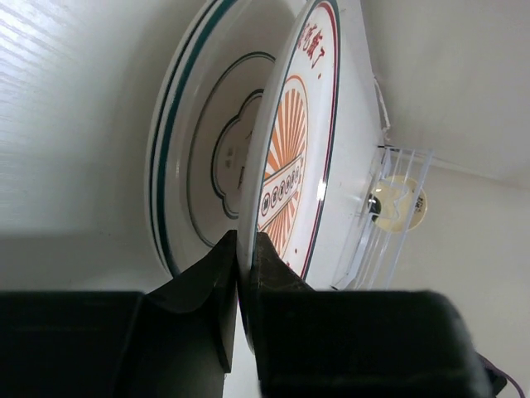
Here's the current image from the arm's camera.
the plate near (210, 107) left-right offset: 1.7 cm to the left
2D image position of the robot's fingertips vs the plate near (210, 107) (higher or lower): lower
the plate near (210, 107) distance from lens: 14.6 cm
